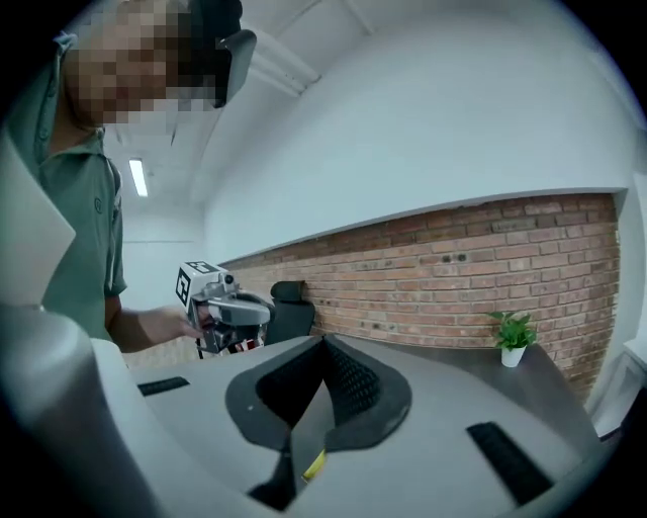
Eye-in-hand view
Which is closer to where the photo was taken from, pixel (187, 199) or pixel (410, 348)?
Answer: pixel (410, 348)
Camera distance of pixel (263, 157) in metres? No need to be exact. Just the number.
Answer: 1.3
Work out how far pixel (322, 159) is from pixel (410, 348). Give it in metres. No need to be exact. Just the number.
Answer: 1.2
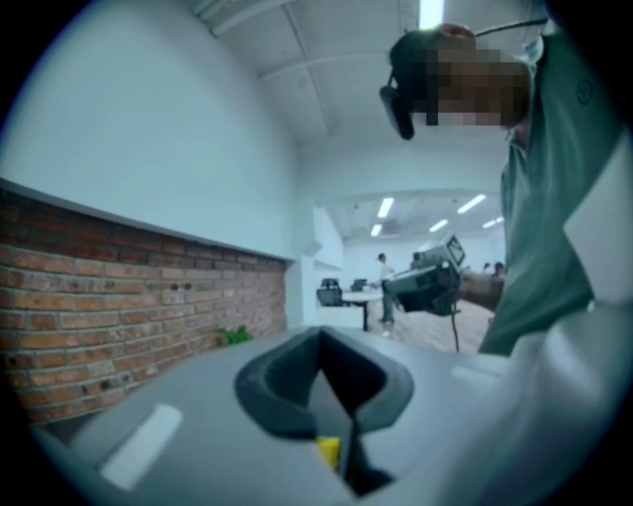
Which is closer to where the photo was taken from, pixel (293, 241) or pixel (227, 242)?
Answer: pixel (227, 242)
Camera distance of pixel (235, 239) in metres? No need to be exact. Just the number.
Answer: 0.8
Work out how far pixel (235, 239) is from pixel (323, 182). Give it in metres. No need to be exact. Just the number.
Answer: 1.3
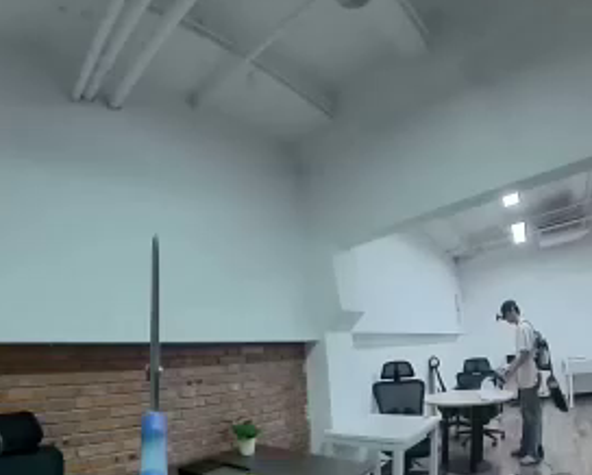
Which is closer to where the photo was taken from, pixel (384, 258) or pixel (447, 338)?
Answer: pixel (384, 258)
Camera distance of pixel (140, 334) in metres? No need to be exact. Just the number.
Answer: 1.3
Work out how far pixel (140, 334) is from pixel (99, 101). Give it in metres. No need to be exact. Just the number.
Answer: 1.3
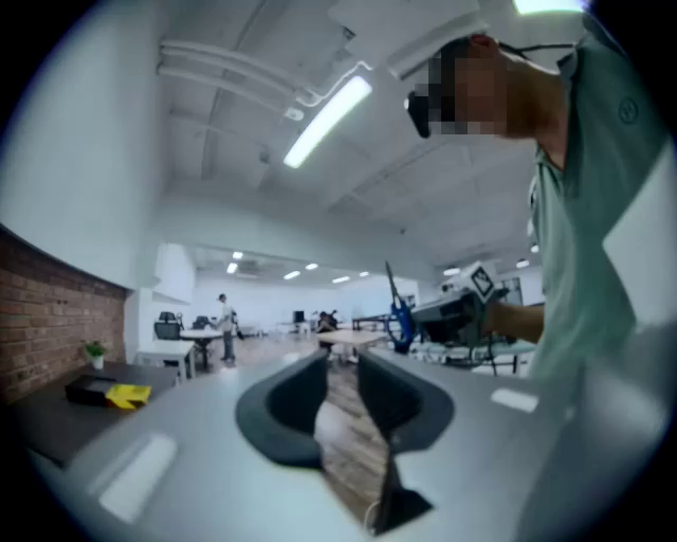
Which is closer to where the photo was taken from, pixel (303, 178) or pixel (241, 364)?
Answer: pixel (303, 178)
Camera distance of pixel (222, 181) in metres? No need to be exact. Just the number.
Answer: 2.0
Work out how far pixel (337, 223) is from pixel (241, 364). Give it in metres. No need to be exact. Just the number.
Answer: 3.9
